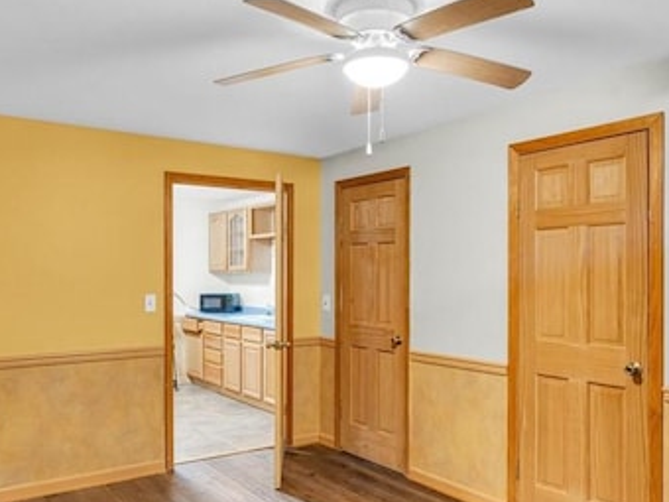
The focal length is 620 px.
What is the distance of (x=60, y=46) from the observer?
2.55 m

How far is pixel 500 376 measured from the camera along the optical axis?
3472mm

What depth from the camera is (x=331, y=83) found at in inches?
121

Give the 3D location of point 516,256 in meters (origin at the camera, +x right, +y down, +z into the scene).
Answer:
(0.99, 0.03, 3.40)

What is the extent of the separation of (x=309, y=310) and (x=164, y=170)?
158 centimetres

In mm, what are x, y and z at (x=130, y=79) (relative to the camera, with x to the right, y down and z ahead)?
(-983, -824, 3005)

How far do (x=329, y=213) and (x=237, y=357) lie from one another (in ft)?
7.29

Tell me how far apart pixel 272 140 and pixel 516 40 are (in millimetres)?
2162

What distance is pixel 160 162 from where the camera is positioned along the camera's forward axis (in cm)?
422

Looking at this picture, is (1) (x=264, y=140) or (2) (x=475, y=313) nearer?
(2) (x=475, y=313)

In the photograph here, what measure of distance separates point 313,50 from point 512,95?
4.08 ft

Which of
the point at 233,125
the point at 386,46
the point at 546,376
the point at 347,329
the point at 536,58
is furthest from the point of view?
the point at 347,329

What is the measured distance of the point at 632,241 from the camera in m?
2.89

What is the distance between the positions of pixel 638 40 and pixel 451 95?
0.95m

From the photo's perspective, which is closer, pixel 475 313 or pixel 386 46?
pixel 386 46

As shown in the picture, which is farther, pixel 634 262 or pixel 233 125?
pixel 233 125

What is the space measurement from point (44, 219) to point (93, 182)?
38 centimetres

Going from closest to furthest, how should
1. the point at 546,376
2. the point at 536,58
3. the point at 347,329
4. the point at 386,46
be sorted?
the point at 386,46 → the point at 536,58 → the point at 546,376 → the point at 347,329

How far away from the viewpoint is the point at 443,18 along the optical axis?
1.83 meters

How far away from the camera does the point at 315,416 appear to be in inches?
194

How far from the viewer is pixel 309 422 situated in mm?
4910

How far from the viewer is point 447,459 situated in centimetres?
381

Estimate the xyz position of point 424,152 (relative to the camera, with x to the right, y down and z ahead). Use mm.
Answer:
(578, -633, 4036)
